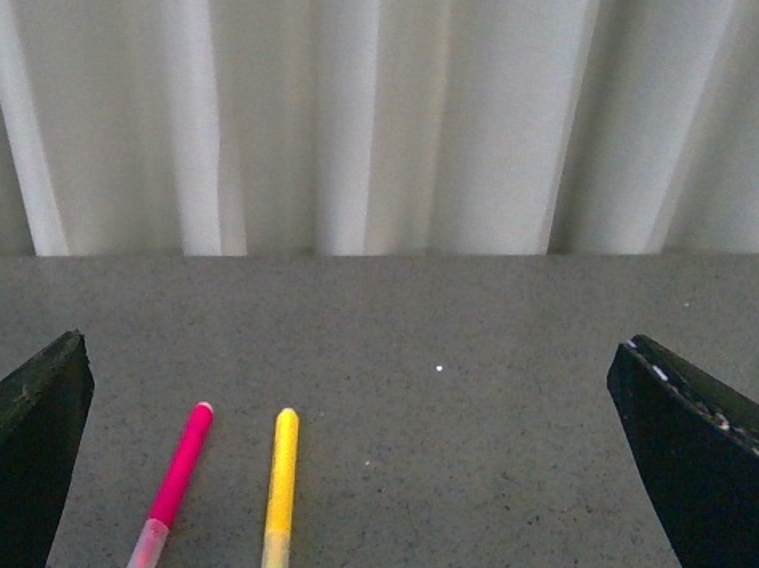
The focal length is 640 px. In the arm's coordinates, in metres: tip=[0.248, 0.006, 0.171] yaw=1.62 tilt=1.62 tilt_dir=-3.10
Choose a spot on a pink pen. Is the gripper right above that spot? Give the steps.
Pink pen: pixel (143, 564)
Spot straight below the gripper: below the picture
Gap right in the picture ~ -0.097 m
Gap up in the picture ~ 0.148 m
Picture right, in the arm's axes = (cos(yaw), sin(yaw)) = (cos(1.62), sin(1.62)) = (-0.049, 0.999)
Picture up, in the arm's axes = (-sin(yaw), cos(yaw)) = (-0.999, -0.049)
Move = gap right * picture right + gap up * picture up = -0.097 * (-0.049, 0.999) + 0.148 * (-0.999, -0.049) = (-0.143, -0.104) m
Goal = tip + move = (0.248, 0.006) + (-0.143, -0.104) = (0.105, -0.098) m
Length of the move = sqrt((-0.143)**2 + (-0.104)**2) = 0.177 m
Lined up (within 0.02 m)? 0.177 >= 0.02, so no
